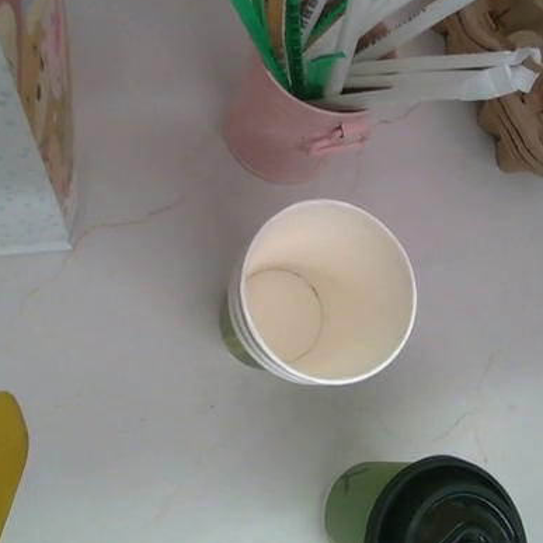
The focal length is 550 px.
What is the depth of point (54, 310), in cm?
35.5
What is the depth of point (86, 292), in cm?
36.4
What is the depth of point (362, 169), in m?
0.45
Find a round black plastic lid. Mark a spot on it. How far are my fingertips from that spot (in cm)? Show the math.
Where the fingertips would meet: pixel (296, 419), depth ≈ 9.4 cm
Round black plastic lid: pixel (444, 503), depth ≈ 26.8 cm
Forward = object depth − fingertip depth = 26.8 − 9.4 = 17.4 cm
Right of the fingertips ≈ 7.5 cm
Down from the fingertips ≈ 10.6 cm
Distance = √(forward² + right² + down²) = √(17.4² + 7.5² + 10.6²) = 21.7 cm
